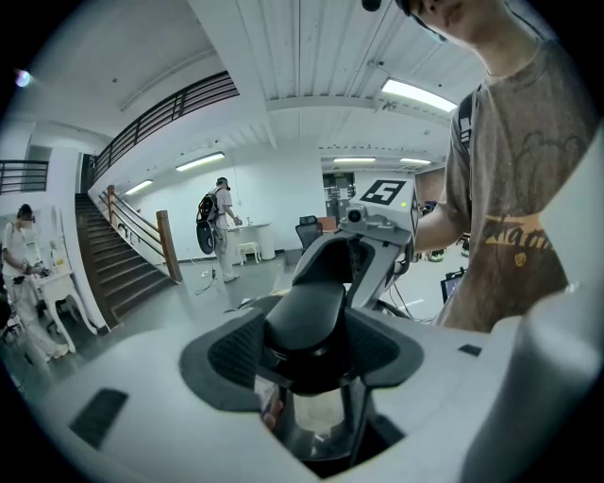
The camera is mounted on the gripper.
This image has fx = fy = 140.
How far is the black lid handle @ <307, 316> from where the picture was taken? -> 0.10m
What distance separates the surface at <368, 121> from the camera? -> 2.16m
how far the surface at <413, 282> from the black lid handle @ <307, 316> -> 2.40m
